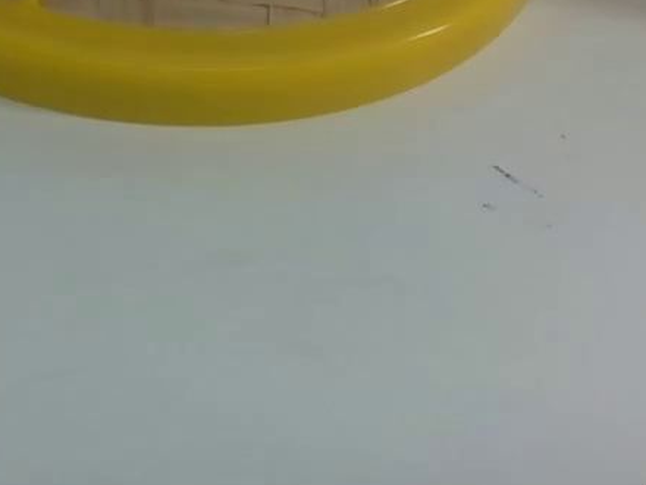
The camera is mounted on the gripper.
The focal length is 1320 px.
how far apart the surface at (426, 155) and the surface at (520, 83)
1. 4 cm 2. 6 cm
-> 1. 4 cm
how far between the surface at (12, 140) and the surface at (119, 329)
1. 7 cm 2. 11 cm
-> 1. 7 cm
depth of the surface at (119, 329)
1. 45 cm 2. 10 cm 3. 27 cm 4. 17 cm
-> 3. 27 cm
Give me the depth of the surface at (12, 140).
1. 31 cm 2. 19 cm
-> 1. 31 cm
